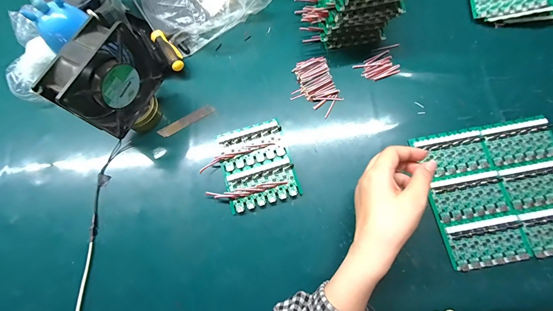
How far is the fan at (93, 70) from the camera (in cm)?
35.7
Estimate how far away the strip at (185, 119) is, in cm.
43.9
